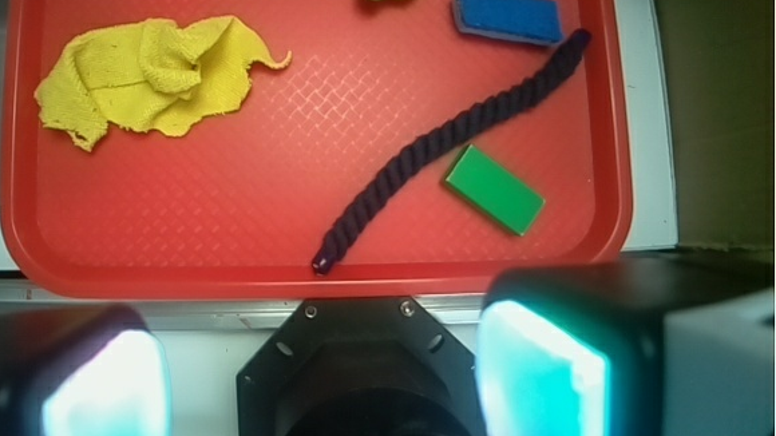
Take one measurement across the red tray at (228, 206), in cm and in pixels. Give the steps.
True size ≈ 40.7 cm
Edges: (7, 74), (620, 74)
Apparent size = 620 - 7 = 613 px
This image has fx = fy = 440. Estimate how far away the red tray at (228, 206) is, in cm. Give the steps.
Depth = focal length × true size / apparent size = 440 × 40.7 / 613 = 29.2 cm
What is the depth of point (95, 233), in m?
0.282
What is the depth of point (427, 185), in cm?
29.0
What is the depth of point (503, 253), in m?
0.290
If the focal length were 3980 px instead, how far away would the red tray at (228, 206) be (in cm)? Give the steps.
Depth = focal length × true size / apparent size = 3980 × 40.7 / 613 = 264.3 cm
